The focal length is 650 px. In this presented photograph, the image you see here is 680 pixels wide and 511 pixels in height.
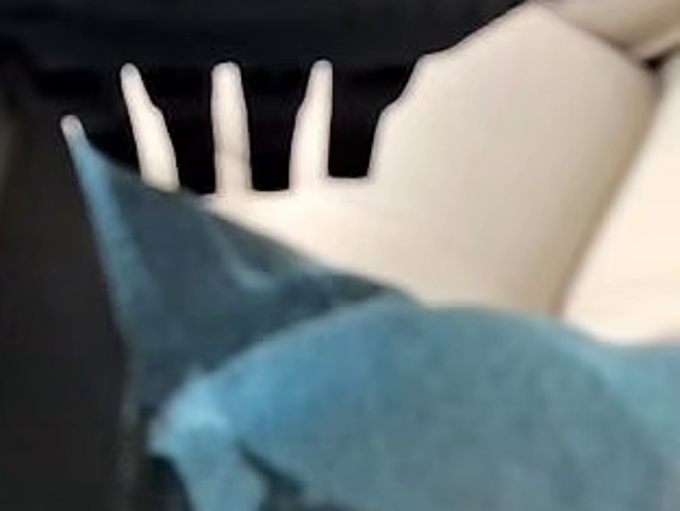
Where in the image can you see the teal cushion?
[481, 472]

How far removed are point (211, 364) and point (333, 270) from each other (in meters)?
0.029

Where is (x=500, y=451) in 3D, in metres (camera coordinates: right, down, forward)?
(0.032, 0.039, 0.141)

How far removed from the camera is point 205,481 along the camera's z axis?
0.115m

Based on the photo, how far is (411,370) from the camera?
0.129 m

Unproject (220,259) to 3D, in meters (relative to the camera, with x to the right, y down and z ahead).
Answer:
(-0.021, 0.001, 0.116)

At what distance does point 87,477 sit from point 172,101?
5.7cm

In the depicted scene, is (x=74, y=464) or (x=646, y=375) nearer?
(x=74, y=464)

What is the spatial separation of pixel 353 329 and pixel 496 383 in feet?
0.117

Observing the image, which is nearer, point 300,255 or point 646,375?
point 300,255

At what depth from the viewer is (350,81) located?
0.289 ft

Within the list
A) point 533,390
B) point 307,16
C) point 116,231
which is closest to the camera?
point 307,16

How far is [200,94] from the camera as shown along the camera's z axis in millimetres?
104

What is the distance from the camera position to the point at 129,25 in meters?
0.063

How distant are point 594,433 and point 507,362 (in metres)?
0.027

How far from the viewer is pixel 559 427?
0.485ft

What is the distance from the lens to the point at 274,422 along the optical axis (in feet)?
0.389

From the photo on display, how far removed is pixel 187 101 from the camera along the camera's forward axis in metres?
0.104
